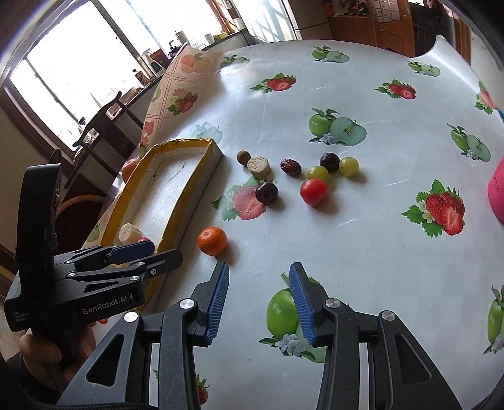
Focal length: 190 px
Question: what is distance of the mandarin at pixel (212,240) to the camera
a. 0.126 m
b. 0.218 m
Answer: b.

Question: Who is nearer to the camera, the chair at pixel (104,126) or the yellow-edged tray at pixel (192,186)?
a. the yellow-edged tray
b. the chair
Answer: a.

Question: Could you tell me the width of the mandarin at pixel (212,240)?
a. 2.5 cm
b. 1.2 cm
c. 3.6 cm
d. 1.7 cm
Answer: c.

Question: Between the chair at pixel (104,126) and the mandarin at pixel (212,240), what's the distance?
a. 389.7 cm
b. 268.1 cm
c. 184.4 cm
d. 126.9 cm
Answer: d.

